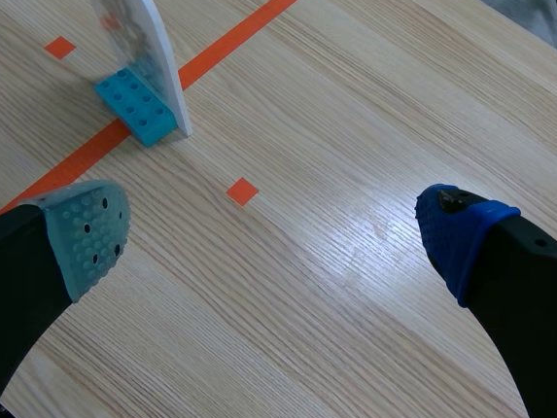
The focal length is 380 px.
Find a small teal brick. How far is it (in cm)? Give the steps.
Pixel: (150, 121)
Opposite edges: (111, 77), (163, 136)
Size in the image = √((163 − 111)² + (136 − 77)²) = 79 px
Actual size ≈ 6.6 cm
Depth = focal length × actual size / size in the image = 380 × 6.6 / 79 = 31.7 cm
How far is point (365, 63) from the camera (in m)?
0.401
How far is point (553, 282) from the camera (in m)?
0.068
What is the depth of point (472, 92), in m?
0.412
